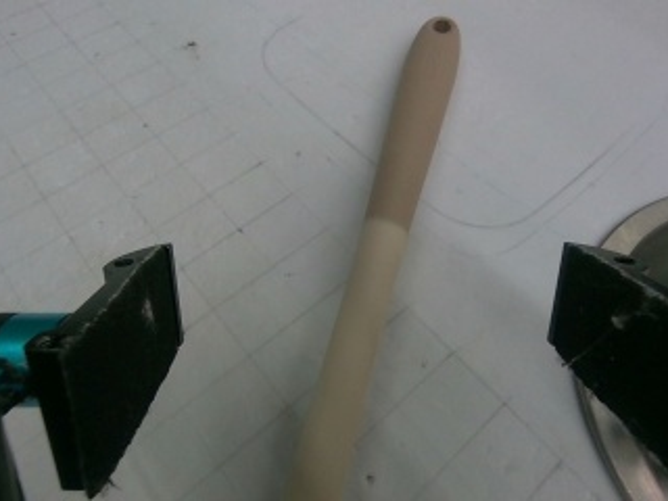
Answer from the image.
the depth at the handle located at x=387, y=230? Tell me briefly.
The depth of the handle located at x=387, y=230 is 0.141 metres.
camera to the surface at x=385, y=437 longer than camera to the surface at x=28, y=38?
No
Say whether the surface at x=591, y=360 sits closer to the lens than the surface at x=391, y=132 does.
Yes
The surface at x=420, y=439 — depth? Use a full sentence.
From the viewpoint of this photo, the surface at x=420, y=439 is 0.127 metres away.
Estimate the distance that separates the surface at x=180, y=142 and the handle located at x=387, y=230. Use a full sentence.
Measured in 3D, the distance from the surface at x=180, y=142 to the handle located at x=387, y=230 is 0.094 metres.
